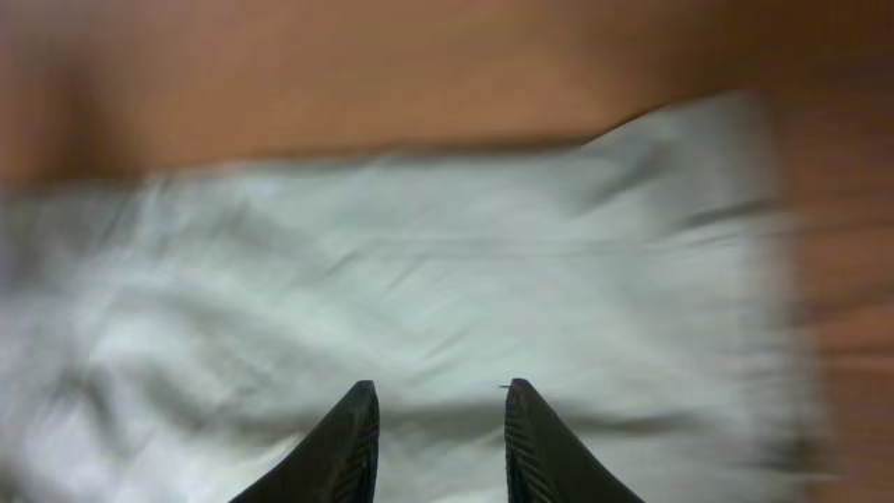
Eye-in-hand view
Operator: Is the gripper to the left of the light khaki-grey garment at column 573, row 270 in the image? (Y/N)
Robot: Y
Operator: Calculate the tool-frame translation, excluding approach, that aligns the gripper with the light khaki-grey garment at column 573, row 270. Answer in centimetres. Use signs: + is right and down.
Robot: 6.0, 2.6
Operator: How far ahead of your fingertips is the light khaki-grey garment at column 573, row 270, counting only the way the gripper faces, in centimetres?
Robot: 11.8
